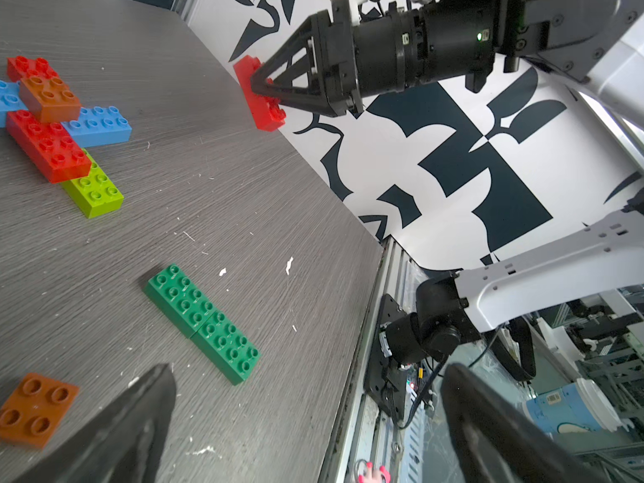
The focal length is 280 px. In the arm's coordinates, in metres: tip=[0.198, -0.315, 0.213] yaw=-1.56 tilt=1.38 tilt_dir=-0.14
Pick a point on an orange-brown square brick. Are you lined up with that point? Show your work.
Orange-brown square brick: at (31, 408)
Where the gripper would land if it went straight down: (133, 480)
Gap right in the picture ≈ -0.077 m
Gap up in the picture ≈ 0.022 m
Picture right, in the arm's axes = (cos(yaw), sin(yaw)) = (cos(-1.56), sin(-1.56)) = (0.011, -1.000)
Picture up, in the arm's axes = (-sin(yaw), cos(yaw)) = (1.000, 0.011)
Move = gap right × picture right + gap up × picture up = -0.077 × (0.011, -1.000) + 0.022 × (1.000, 0.011) = (0.021, 0.077) m
Goal = tip + move = (0.198, -0.315) + (0.021, 0.077) = (0.219, -0.238) m
Length of the move = √(0.021² + 0.077²) = 0.080 m
Lined up (within 0.02 m)? 0.080 ≥ 0.02, so no
